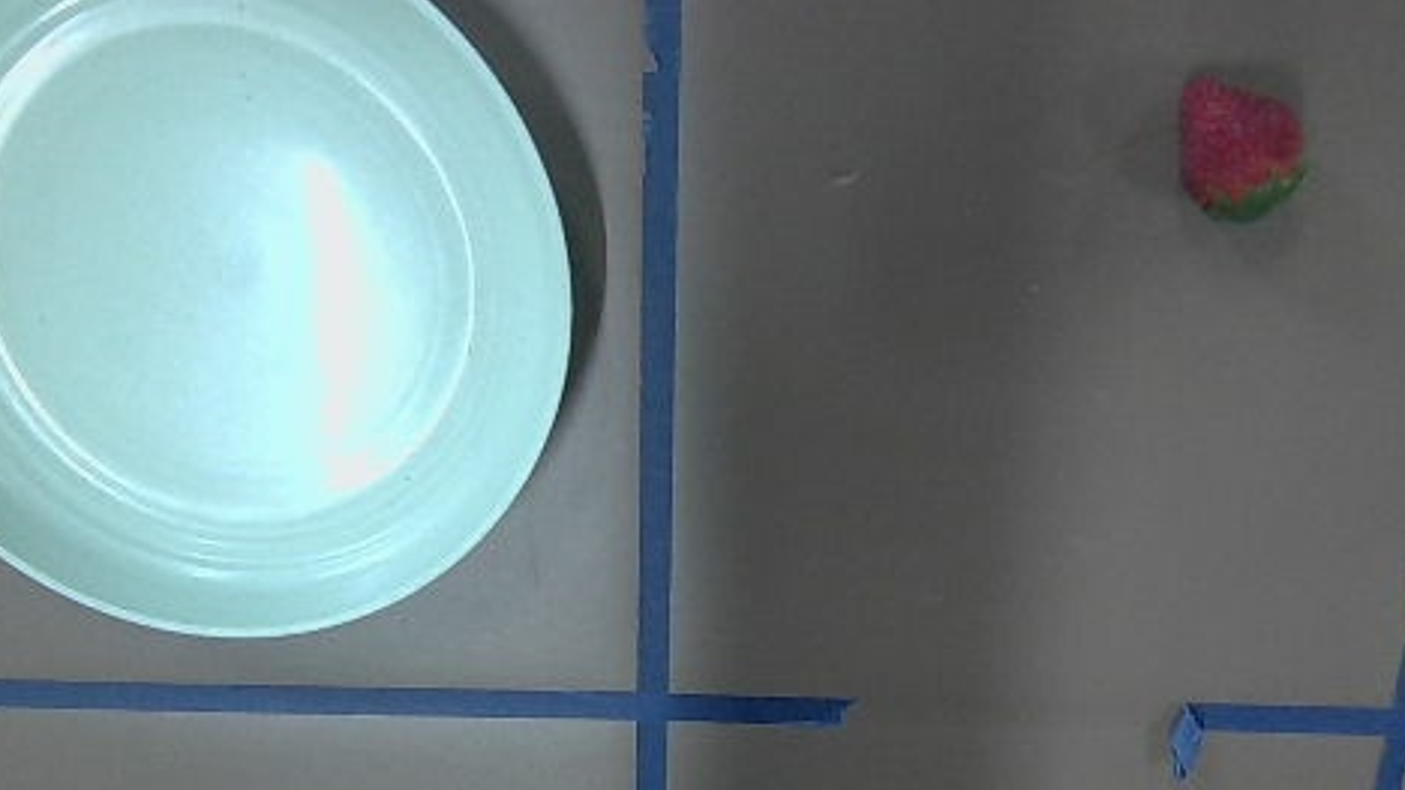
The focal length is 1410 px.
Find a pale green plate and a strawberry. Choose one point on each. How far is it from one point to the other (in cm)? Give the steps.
Pale green plate: pixel (193, 229), depth ~ 38.7 cm
Strawberry: pixel (1238, 133), depth ~ 36.1 cm
Gap in the image plane ~ 27.9 cm
Depth gap = 38.7 - 36.1 = 2.6 cm
Total distance = sqrt(gap in the image plane**2 + depth gap**2) = sqrt(27.9**2 + 2.6**2) = 28.0 cm
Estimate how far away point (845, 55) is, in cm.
37.7
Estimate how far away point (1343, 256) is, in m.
0.395
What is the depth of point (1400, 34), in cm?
37.5
